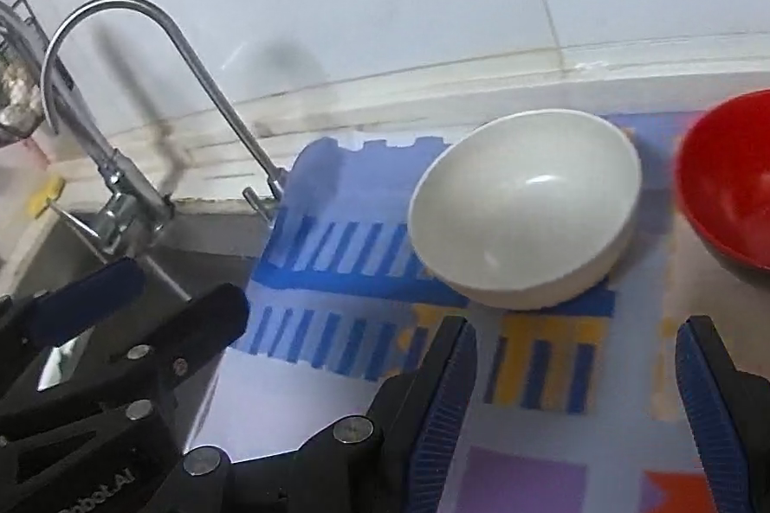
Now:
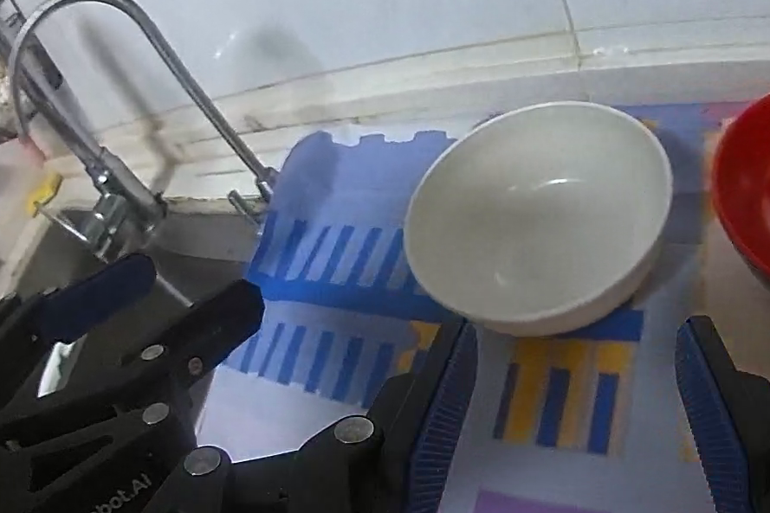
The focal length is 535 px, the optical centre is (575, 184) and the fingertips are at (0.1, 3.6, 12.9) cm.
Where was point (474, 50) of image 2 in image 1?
[468, 64]
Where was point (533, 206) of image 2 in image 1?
[521, 199]
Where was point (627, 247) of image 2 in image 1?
[602, 233]
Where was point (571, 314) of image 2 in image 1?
[552, 286]
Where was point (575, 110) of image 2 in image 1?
[559, 117]
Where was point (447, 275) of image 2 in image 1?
[444, 256]
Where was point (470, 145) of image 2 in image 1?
[465, 148]
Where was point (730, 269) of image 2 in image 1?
[693, 252]
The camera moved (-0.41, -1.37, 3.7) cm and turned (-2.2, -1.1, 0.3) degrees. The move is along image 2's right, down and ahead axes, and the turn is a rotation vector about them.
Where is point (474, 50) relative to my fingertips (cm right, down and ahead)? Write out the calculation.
Match in image 1: (468, 64)
Lens distortion: small
Corrected for the turn = (468, 64) rotated by (2.2, 1.1, -0.3) degrees = (477, 43)
Shift in y = 43 - 50 = -7 px, too small to triangulate
Depth ≈ 33.4 cm
Right of the camera ≈ -6.6 cm
Down from the camera ≈ -8.7 cm
From the fingertips = (right, down, depth) - fingertips = (-6.6, -8.7, 33.4) - (0.1, 3.6, 12.9) = (-6.7, -12.3, 20.5) cm
Between the fingers? no
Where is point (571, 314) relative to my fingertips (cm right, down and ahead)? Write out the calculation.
Match in image 1: (552, 286)
Lens distortion: small
Corrected for the turn = (552, 286) rotated by (2.2, 1.1, -0.3) degrees = (563, 265)
Shift in y = 265 - 314 = -49 px
Pixels from centre = 265 - 184 = 81 px
Depth = (focal length · move down - pixels from centre · move ahead) / shift = (535 · (-1.37) - 81 · 3.7) / (-49) = (-732.95 - 299.7) / (-49) = -1032.65 / (-49) = 21.1 cm
Right of the camera = (x - centre x) · depth / focal length = (571 - 575) · 21.1 / 535 = -0.2 cm
Down from the camera = (y - centre y) · depth / focal length = (314 - 184) · 21.1 / 535 = 5.1 cm
From the fingertips = (right, down, depth) - fingertips = (-0.2, 5.1, 21.1) - (0.1, 3.6, 12.9) = (-0.3, 1.5, 8.2) cm
Between the fingers? no
